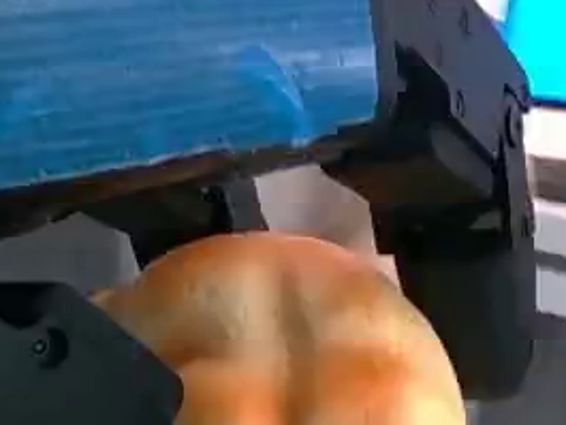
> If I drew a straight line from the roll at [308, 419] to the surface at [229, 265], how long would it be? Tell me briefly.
Around 1.1 in.
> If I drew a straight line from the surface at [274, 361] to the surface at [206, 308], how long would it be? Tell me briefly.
Around 0.5 in.
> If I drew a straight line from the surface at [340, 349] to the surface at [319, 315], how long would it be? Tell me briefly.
Around 0.3 in.
